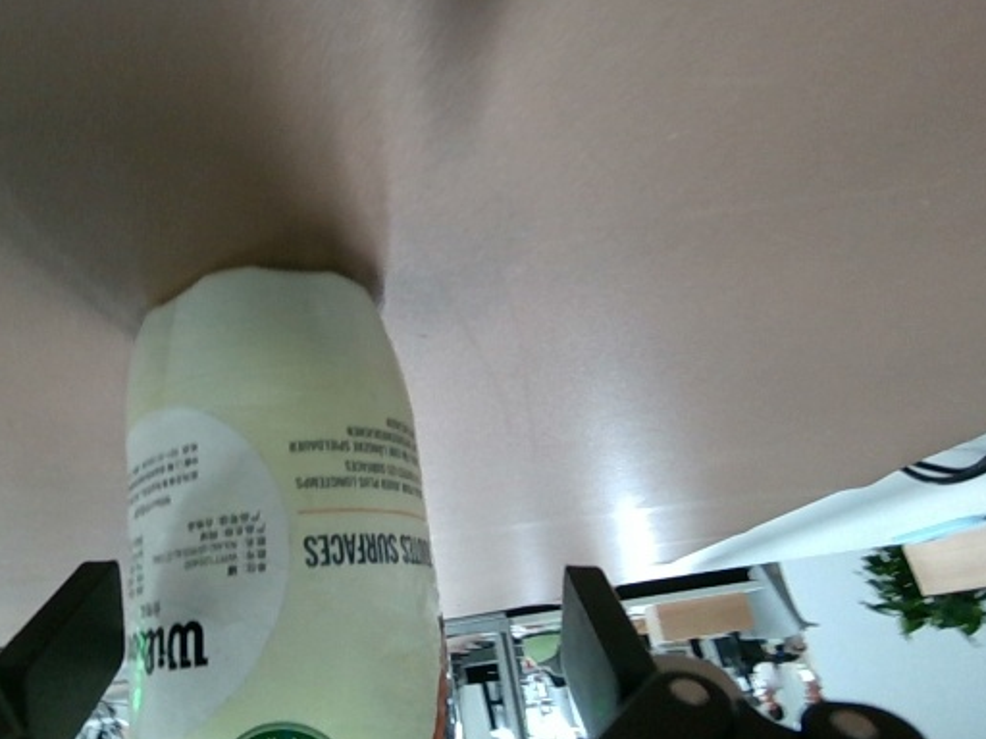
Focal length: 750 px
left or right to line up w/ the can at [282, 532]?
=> Left
